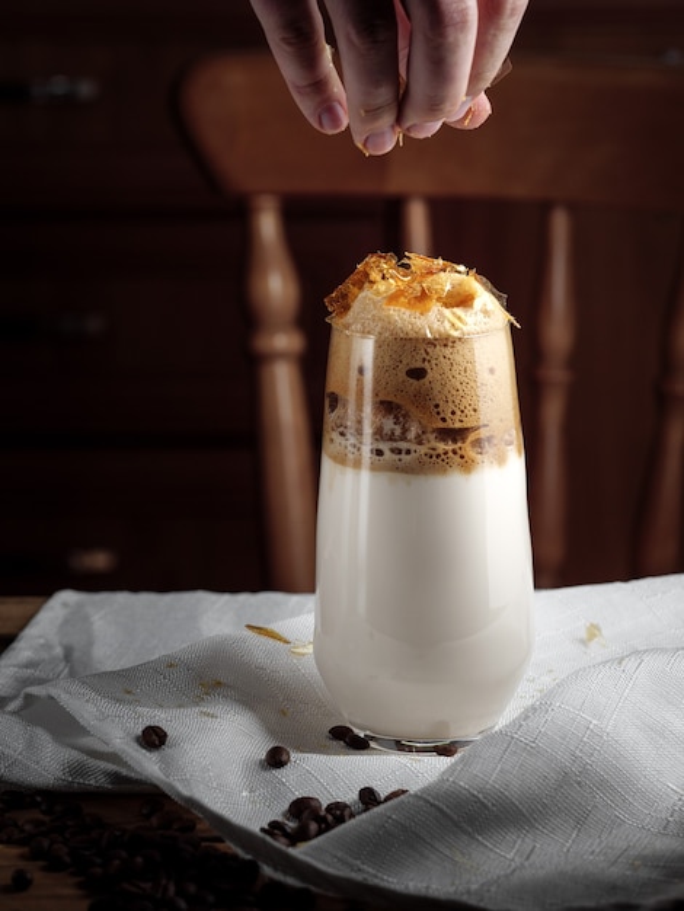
Any idea how far the dalgona coffee drink @ (419,507) is from the surface at (496,424)? Tell me briefly. Answer: About 1.4in.
Can you tell how far the dalgona coffee drink is from the camera? Answer in a sentence. Answer: It's about 25.1in away.
what is distance of the surface at (399,607) to the camera
Tell me briefly. Answer: 25.3in from the camera.
What depth would a depth sensor at the camera report for the surface at (156,641)? Tell me briefly. Answer: 29.2in, roughly.
Could you tell me how far apart the surface at (399,607) and the surface at (156,641) really are? Tell me briefly. Answer: Around 5.2in, point to point.
